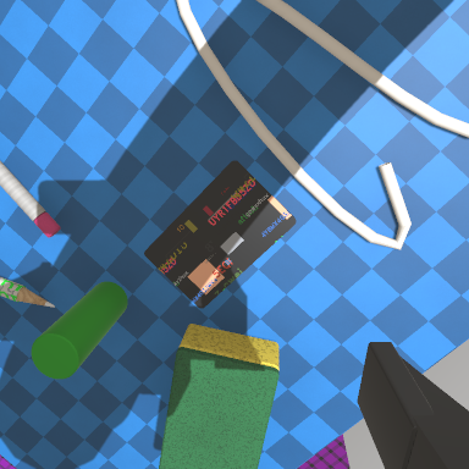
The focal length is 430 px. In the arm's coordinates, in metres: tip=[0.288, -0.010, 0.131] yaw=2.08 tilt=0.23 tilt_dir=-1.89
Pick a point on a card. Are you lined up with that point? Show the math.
Card: pixel (220, 235)
Where the gripper would land: (232, 223)
Offset right in the image ~ -0.008 m
Offset up in the image ~ -0.008 m
Image right, in the arm's axes = (cos(yaw), sin(yaw)) = (cos(2.08), sin(2.08)) = (-0.487, 0.873)
Image up, in the arm's axes = (-sin(yaw), cos(yaw)) = (-0.873, -0.487)
Move = offset right * image right + offset up * image up = -0.008 * (-0.487, 0.873) + (-0.008) * (-0.873, -0.487) = (0.011, -0.003) m
Goal = tip + move = (0.288, -0.010) + (0.011, -0.003) = (0.299, -0.013) m
Length of the move = sqrt(0.011**2 + (-0.003)**2) = 0.011 m
Lined up (within 0.02 m)? 0.011 < 0.02, so yes
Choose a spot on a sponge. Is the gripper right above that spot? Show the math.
Sponge: pixel (219, 401)
Where the gripper would land: (232, 223)
Offset right in the image ~ -0.002 m
Offset up in the image ~ -0.101 m
Image right, in the arm's axes = (cos(yaw), sin(yaw)) = (cos(2.08), sin(2.08)) = (-0.487, 0.873)
Image up, in the arm's axes = (-sin(yaw), cos(yaw)) = (-0.873, -0.487)
Move = offset right * image right + offset up * image up = -0.002 * (-0.487, 0.873) + (-0.101) * (-0.873, -0.487) = (0.089, 0.047) m
Goal = tip + move = (0.288, -0.010) + (0.089, 0.047) = (0.377, 0.037) m
Length of the move = sqrt(0.089**2 + 0.047**2) = 0.101 m
Lined up (within 0.02 m)? 0.101 >= 0.02, so no
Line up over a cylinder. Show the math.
Cylinder: pixel (78, 331)
Where the gripper would land: (232, 223)
Offset right in the image ~ -0.075 m
Offset up in the image ~ -0.048 m
Image right, in the arm's axes = (cos(yaw), sin(yaw)) = (cos(2.08), sin(2.08)) = (-0.487, 0.873)
Image up, in the arm's axes = (-sin(yaw), cos(yaw)) = (-0.873, -0.487)
Move = offset right * image right + offset up * image up = -0.075 * (-0.487, 0.873) + (-0.048) * (-0.873, -0.487) = (0.078, -0.042) m
Goal = tip + move = (0.288, -0.010) + (0.078, -0.042) = (0.366, -0.052) m
Length of the move = sqrt(0.078**2 + (-0.042)**2) = 0.089 m
Lined up to begin with (within 0.02 m)? 0.089 >= 0.02, so no
